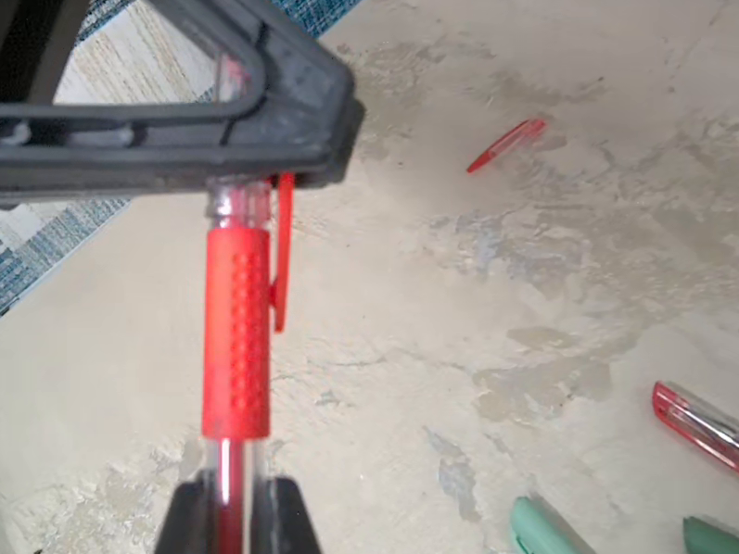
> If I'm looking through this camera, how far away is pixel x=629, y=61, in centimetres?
41.0 centimetres
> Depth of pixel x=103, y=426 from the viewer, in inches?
14.8 inches
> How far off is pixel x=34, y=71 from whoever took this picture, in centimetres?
10.5 centimetres
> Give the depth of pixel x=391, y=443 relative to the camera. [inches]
12.7 inches
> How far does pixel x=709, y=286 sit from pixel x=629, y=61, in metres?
0.153 metres
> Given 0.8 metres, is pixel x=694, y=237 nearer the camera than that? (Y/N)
Y
